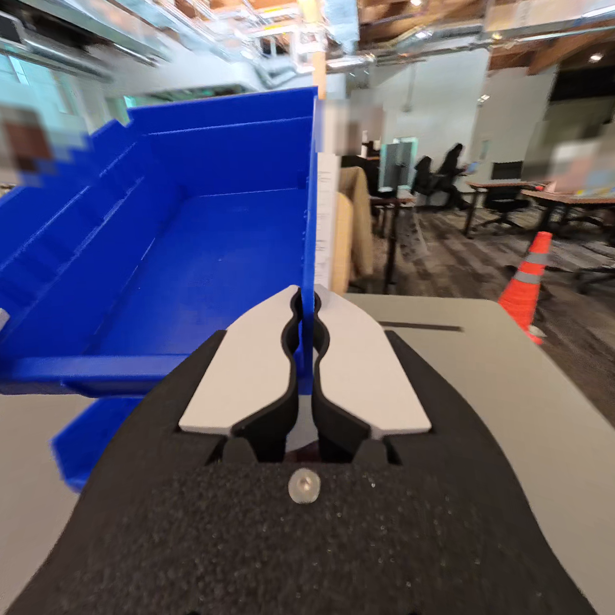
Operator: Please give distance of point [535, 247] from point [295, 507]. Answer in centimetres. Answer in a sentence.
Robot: Point [295, 507] lies at a distance from point [535, 247] of about 195.5 cm.
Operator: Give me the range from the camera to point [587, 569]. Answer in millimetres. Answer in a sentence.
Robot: In camera coordinates, point [587, 569] has a depth of 252 mm.
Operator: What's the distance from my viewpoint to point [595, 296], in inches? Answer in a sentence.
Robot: In camera coordinates, point [595, 296] has a depth of 85.4 in.
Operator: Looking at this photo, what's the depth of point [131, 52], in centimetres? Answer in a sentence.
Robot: From the viewpoint of this photo, point [131, 52] is 412.7 cm away.
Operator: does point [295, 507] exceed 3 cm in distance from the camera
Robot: Yes
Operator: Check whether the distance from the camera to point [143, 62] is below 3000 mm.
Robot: No
